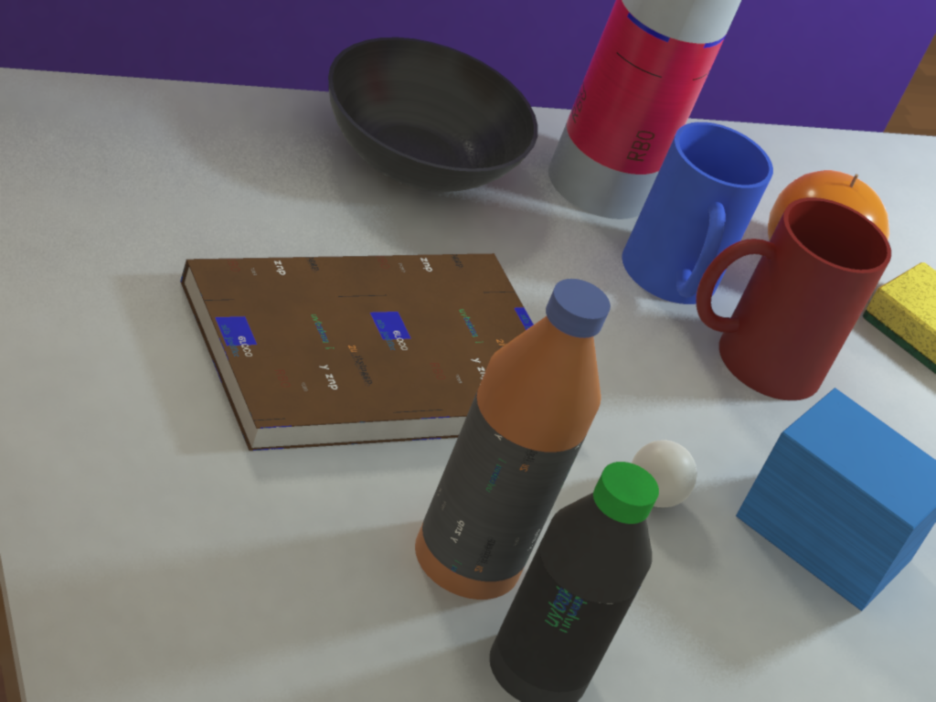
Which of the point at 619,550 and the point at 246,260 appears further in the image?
the point at 246,260

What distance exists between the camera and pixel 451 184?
1.383 m

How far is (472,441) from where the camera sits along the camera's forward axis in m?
1.100

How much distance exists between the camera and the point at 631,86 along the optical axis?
1396 millimetres

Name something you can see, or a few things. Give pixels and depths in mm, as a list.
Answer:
- mug [696,208]: 1365 mm
- bottle [577,590]: 1053 mm

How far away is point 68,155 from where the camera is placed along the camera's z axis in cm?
133.5

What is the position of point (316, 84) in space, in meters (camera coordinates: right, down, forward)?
(-0.122, -0.215, 1.700)

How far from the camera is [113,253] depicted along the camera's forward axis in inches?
50.32

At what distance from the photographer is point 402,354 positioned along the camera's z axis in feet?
4.132

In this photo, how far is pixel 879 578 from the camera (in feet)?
4.012

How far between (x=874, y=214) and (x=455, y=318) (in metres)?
0.323

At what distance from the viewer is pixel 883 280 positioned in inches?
59.42

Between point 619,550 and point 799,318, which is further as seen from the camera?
point 799,318

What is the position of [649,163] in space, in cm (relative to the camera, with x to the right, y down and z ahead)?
(12.4, -12.8, 143.7)

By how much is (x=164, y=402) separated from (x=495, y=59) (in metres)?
0.634

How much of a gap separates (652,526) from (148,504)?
0.301m

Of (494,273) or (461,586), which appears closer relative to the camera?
(461,586)

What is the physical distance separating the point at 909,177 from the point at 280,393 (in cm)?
63.7
